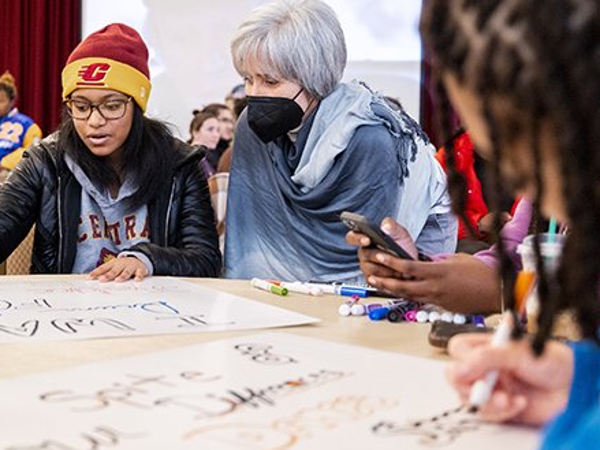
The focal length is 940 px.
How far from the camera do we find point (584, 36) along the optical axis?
0.45 metres

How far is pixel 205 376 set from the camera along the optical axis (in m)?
0.88

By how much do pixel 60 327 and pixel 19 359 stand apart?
0.17 m

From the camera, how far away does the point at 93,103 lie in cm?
199

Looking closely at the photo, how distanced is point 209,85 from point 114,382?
6639 millimetres

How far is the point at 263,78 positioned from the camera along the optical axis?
2.12m

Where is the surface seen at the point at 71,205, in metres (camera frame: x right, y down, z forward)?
(-0.48, -0.04, 1.97)

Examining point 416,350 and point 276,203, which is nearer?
point 416,350

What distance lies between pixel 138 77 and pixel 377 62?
203 inches

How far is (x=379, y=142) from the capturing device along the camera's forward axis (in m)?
2.13

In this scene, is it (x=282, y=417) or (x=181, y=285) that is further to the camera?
(x=181, y=285)

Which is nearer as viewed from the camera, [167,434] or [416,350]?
[167,434]

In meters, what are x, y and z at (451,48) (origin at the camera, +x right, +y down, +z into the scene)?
(0.08, -0.10, 0.53)

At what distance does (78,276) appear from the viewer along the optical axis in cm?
157

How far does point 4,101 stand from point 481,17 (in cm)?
659

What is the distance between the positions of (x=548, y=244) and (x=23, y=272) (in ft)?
5.66

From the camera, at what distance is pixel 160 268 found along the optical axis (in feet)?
5.58

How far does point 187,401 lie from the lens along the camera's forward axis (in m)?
0.80

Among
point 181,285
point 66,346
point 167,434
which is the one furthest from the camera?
point 181,285

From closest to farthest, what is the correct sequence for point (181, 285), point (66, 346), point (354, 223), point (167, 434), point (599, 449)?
point (599, 449)
point (167, 434)
point (66, 346)
point (354, 223)
point (181, 285)

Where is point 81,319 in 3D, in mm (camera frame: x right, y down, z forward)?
(-273, 118, 1168)

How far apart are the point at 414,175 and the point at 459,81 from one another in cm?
167

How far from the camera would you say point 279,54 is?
2083 millimetres
